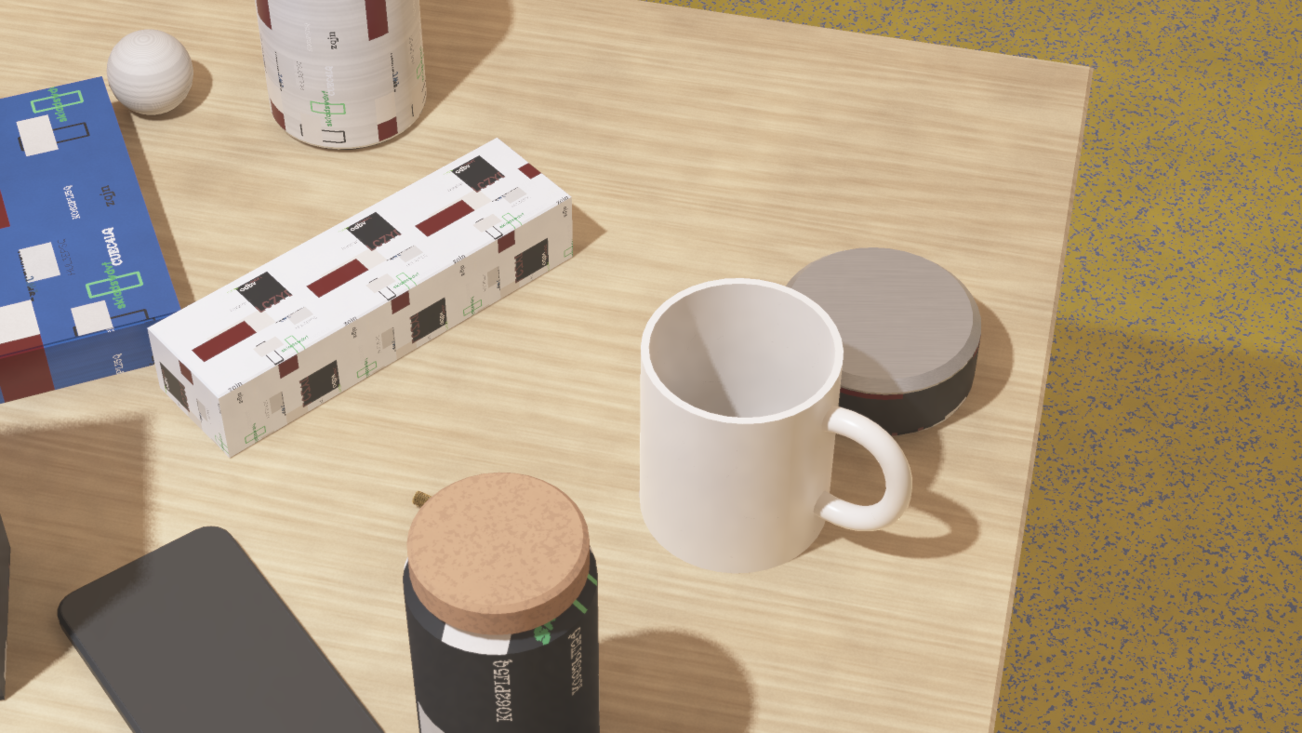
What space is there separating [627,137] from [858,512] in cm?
26.9

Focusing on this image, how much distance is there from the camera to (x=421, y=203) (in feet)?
3.259

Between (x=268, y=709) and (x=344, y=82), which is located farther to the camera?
(x=344, y=82)

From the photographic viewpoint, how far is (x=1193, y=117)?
2.032m

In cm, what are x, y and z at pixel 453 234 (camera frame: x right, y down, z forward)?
(-8.4, -5.6, 98.0)

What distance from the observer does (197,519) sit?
919 millimetres

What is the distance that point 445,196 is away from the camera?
99.6 cm

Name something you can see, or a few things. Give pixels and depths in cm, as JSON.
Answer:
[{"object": "ball", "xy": [150, 72], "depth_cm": 106.1}, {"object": "box", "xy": [361, 295], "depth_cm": 95.4}]

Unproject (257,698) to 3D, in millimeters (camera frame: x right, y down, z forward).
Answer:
(-145, 122, 850)

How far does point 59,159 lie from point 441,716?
1.243ft

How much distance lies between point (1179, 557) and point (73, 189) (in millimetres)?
956

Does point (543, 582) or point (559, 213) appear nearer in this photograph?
point (543, 582)

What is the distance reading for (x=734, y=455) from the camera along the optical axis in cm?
85.2

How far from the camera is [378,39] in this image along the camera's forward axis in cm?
103.0

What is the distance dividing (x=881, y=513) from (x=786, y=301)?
0.292ft

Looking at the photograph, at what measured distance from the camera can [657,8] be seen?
1.149m

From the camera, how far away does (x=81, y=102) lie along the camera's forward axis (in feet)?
3.459

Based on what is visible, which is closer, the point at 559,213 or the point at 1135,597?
the point at 559,213
